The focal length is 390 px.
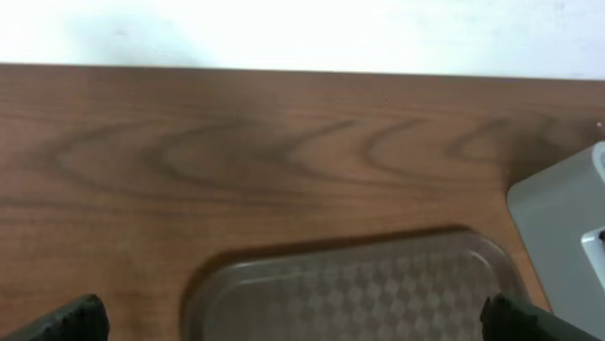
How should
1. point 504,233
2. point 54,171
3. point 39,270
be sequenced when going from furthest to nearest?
point 504,233, point 54,171, point 39,270

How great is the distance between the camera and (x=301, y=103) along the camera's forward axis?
0.411 meters

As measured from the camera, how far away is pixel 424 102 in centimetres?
45.6

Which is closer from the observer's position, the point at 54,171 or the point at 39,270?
the point at 39,270

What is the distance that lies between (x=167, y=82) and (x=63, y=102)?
0.304 ft

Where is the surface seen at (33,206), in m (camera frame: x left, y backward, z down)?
(0.209, -0.300, 0.028)

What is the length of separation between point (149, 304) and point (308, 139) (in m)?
0.205

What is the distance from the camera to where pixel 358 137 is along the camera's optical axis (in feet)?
1.339

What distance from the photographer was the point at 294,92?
416mm

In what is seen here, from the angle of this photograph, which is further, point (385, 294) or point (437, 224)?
point (437, 224)

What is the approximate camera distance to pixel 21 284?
27.3 cm

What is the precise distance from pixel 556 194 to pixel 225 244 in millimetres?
303

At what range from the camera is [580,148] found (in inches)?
19.08

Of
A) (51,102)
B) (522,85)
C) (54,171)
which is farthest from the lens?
(522,85)

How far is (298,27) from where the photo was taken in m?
0.378

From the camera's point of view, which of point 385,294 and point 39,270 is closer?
point 39,270

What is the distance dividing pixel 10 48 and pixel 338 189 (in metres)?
0.319

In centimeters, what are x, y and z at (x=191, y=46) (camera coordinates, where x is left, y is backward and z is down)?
(10.7, -37.6, -11.9)

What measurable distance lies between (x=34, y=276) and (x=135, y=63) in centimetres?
21.1

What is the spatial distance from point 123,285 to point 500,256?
0.332 m

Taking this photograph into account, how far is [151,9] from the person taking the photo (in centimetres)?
33.2

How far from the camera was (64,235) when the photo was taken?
11.64 inches

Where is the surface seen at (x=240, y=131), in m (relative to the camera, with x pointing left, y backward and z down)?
(0.059, -0.377, -0.038)
